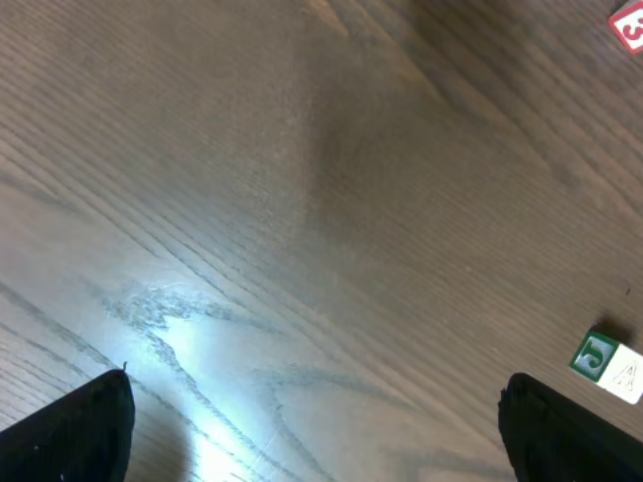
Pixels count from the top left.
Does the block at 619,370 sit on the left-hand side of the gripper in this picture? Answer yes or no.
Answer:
No.
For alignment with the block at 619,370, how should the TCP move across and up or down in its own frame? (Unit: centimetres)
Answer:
18.9 centimetres to the right; 11.8 centimetres down.
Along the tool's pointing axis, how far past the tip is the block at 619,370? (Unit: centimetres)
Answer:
Approx. 13.6 centimetres.
